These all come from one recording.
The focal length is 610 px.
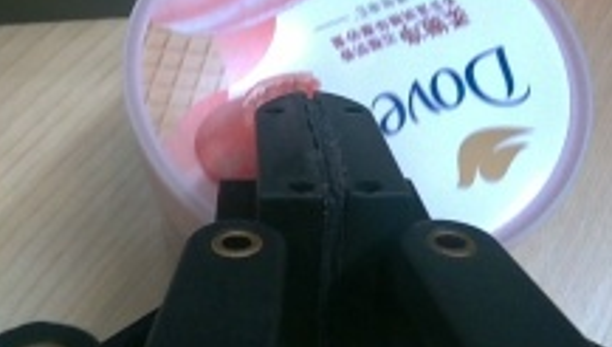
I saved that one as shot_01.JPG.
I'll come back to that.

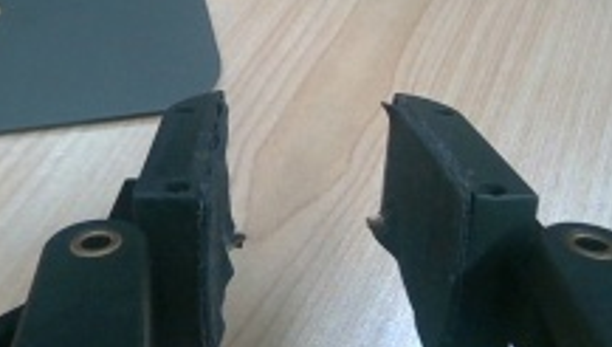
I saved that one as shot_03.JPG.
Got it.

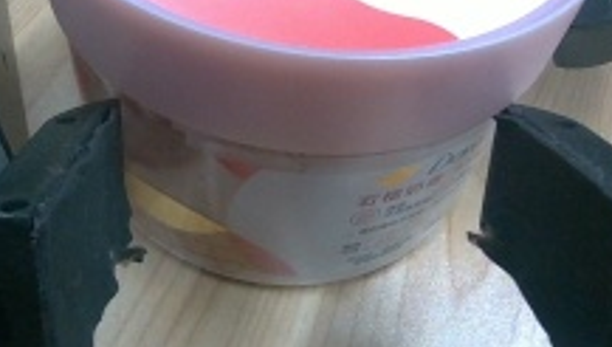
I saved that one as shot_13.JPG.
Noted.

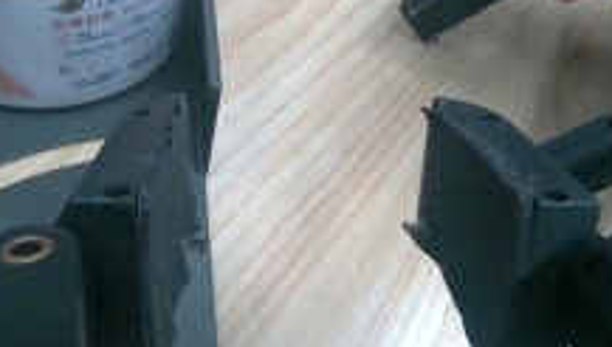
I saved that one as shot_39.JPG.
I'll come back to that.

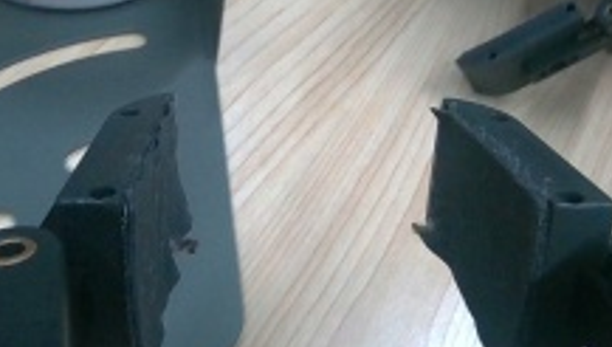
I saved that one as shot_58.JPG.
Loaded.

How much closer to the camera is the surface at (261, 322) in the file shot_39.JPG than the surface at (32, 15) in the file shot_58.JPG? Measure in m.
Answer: 0.037
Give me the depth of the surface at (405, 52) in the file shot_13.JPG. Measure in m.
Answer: 0.078
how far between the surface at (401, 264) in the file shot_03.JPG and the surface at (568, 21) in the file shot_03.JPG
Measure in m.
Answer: 0.145
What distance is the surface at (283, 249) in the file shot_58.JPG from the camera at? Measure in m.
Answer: 0.175
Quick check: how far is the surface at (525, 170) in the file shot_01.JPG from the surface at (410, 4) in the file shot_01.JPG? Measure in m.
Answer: 0.045
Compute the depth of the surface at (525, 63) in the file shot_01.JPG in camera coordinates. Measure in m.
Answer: 0.124
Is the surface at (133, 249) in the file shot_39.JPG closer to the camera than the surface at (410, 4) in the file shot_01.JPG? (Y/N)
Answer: Y
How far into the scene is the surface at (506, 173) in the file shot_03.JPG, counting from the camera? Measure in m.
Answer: 0.081
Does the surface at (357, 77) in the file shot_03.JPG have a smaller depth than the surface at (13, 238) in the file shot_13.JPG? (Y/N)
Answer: N
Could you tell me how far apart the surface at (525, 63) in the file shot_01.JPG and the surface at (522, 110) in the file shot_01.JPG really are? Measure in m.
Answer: 0.012
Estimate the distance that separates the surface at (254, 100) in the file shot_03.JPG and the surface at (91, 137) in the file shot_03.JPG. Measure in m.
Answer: 0.045
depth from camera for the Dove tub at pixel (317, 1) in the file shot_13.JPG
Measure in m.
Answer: 0.082
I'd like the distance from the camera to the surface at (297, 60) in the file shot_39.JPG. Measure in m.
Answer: 0.217
